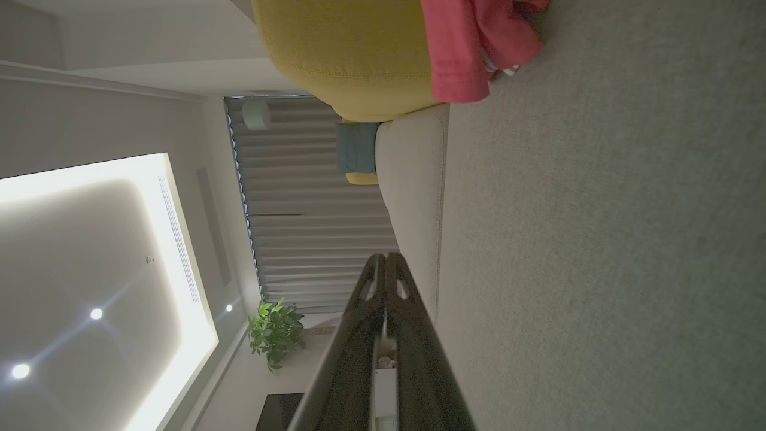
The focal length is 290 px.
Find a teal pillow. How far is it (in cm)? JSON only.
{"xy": [355, 135], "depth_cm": 272.2}
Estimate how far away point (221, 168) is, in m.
3.627
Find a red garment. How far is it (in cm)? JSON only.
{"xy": [474, 27], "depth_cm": 16.3}
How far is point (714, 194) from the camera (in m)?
0.095
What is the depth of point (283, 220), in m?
3.935
